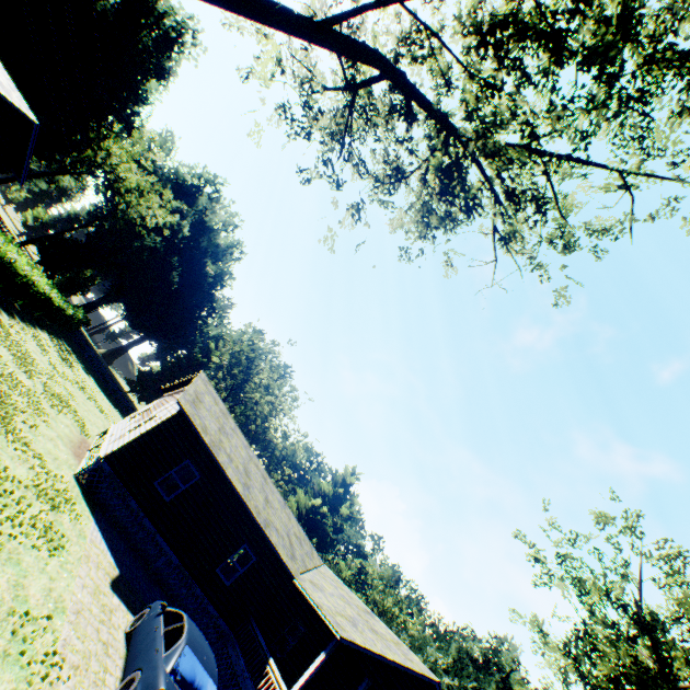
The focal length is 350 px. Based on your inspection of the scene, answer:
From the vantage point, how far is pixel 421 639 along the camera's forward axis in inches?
2220

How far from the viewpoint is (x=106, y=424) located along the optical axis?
28.4 meters

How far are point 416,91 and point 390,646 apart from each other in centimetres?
2120

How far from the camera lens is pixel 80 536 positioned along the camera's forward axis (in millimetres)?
10827

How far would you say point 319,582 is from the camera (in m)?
18.5

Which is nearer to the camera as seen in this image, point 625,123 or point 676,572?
point 625,123

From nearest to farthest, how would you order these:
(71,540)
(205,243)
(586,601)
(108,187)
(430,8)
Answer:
(71,540) < (430,8) < (586,601) < (108,187) < (205,243)

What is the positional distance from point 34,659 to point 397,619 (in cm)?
7528

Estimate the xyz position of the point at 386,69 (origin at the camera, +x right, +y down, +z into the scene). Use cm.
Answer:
(110, -740, 939)

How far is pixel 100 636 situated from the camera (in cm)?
837

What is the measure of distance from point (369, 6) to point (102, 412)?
33.5 m

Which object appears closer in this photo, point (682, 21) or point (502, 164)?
point (682, 21)

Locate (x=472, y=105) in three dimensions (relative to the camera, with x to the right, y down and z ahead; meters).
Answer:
(3.97, -7.45, 10.88)

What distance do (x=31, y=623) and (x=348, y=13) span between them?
1373cm

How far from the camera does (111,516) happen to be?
14.8 metres

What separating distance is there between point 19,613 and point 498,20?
18.1 meters

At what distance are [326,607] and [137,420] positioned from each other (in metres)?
13.6

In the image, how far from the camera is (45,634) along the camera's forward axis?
6.70 meters

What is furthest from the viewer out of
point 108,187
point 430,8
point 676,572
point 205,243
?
point 205,243

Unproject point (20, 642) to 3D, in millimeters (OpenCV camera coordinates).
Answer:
(-5559, 5087, 6010)

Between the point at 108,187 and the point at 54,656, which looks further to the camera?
the point at 108,187

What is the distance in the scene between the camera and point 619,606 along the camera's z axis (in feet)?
64.5

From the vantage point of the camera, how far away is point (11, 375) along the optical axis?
14.1 metres
